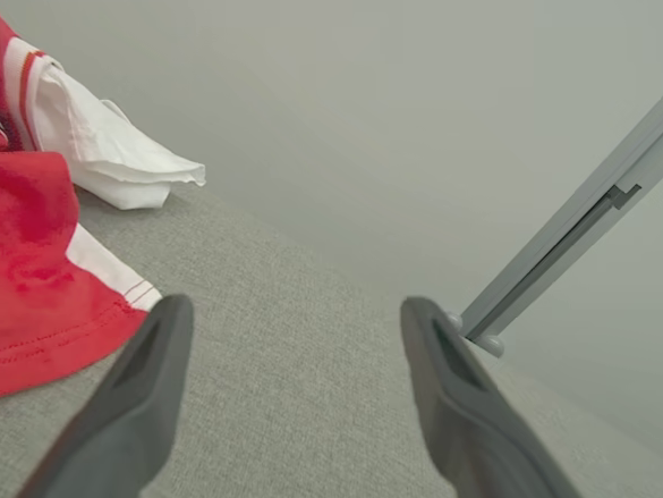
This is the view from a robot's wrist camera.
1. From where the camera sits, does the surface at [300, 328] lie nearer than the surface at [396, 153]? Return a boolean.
true
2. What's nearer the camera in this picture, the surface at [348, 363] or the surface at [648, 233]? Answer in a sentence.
The surface at [348, 363] is nearer the lens.
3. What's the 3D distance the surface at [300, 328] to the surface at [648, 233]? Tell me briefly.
Roughly 52.3 centimetres.
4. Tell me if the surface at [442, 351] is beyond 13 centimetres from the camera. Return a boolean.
false
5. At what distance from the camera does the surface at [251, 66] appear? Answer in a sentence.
The depth is 64.4 centimetres.
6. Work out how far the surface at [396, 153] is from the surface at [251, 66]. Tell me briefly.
~19.7 centimetres
